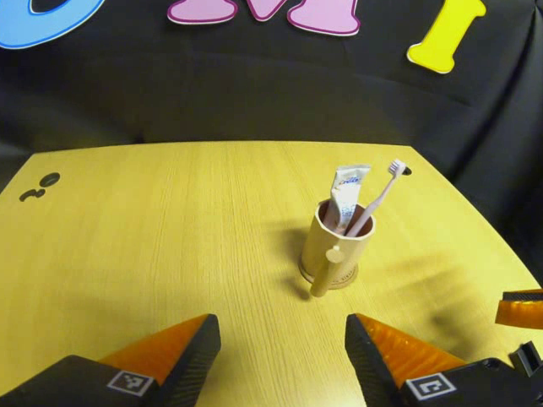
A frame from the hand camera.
### Figure out whether the surface at (257, 361) or the surface at (275, 240) is nearer the camera.
A. the surface at (275, 240)
B. the surface at (257, 361)
B. the surface at (257, 361)

### Compute the depth of the surface at (59, 250) in camera coordinates.
A. 156 mm
B. 329 mm
B. 329 mm

### What's the z-distance of the surface at (86, 235) from the camera?
A. 364 mm
B. 734 mm
A. 364 mm

### From the camera's point of view, how much farther is the surface at (138, 219) than the surface at (307, 345)?
A. 30 mm
B. 62 mm
C. 258 mm
D. 126 mm
D. 126 mm

### Calculate the distance from the surface at (307, 345) to the surface at (86, 235).
A. 58 mm
B. 379 mm
C. 202 mm
D. 108 mm
B. 379 mm

### Please compute the straight-line distance between the surface at (138, 219) and the surface at (275, 240).
A. 698 mm
B. 1222 mm
C. 228 mm
D. 399 mm
C. 228 mm

### Can you tell how far the surface at (300, 240) is from the camera?
A. 1725 mm
B. 850 mm
C. 206 mm
D. 419 mm
D. 419 mm

